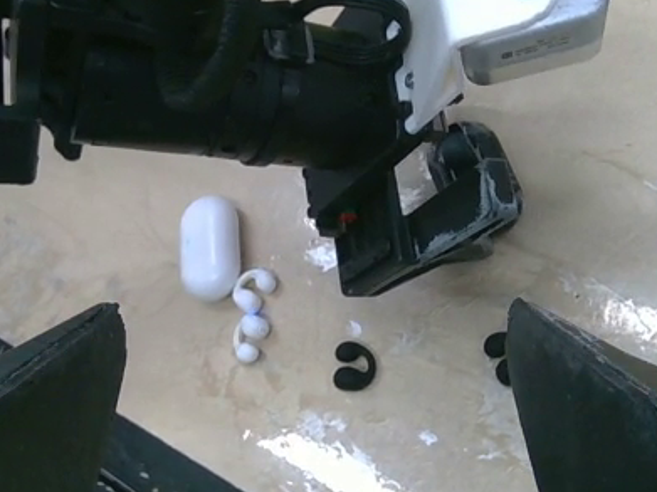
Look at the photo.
Comparing the spot at column 7, row 437 and the spot at column 583, row 68, the more distant object is the spot at column 583, row 68.
Comparing the spot at column 489, row 190 and the spot at column 343, row 345, the more distant object is the spot at column 343, row 345.
Comparing the spot at column 523, row 334 and the spot at column 427, row 388, the more distant object is the spot at column 427, row 388.
The distance from the camera to the spot at column 476, row 331 is 13.3 inches.
The straight-line distance between the spot at column 489, row 190 and the spot at column 7, row 437 is 6.8 inches.
The real-world distance between the spot at column 427, row 388 and the spot at column 583, row 68 is approximately 7.4 inches.
